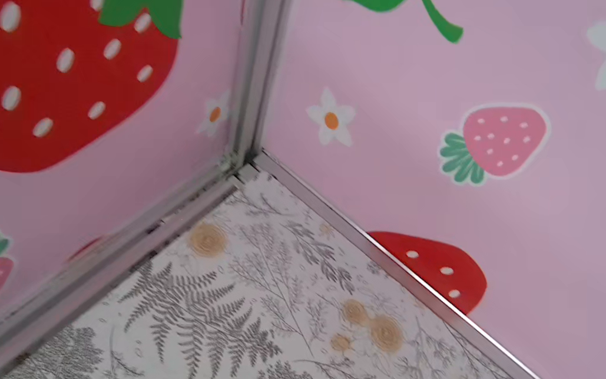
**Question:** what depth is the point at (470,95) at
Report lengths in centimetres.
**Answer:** Looks like 36.9 centimetres.

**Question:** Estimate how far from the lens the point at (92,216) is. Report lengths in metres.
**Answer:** Estimated at 0.402 metres.

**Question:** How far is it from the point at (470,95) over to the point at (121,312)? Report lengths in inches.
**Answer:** My estimate is 14.4 inches.

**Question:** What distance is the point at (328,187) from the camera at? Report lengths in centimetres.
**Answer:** Close to 51.8 centimetres.

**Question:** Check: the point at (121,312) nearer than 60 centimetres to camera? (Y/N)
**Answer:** Y

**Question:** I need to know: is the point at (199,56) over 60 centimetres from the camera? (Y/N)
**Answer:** N

